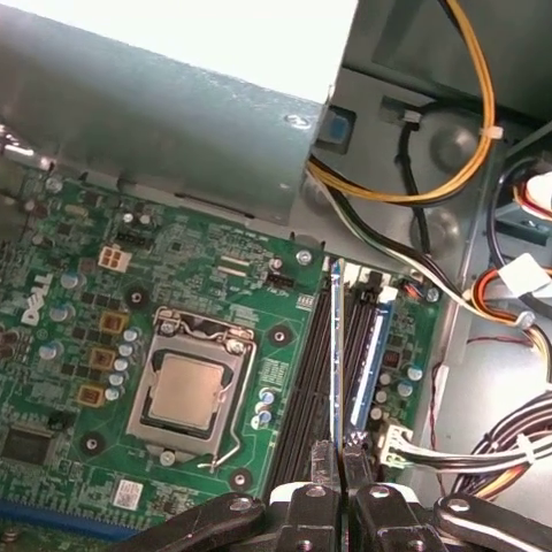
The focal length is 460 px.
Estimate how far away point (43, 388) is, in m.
0.22
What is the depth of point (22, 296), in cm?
22.5
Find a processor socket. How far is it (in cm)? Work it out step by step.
Position in the image: (193, 380)
Edge pixels: (177, 460), (212, 320)
Size in the image = sqrt((212 - 177)**2 + (460 - 320)**2) = 144 px
Physical size ~ 7.2 cm
Depth = focal length * physical size / size in the image = 460 * 7.2 / 144 = 23.0 cm
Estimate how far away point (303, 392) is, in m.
0.23
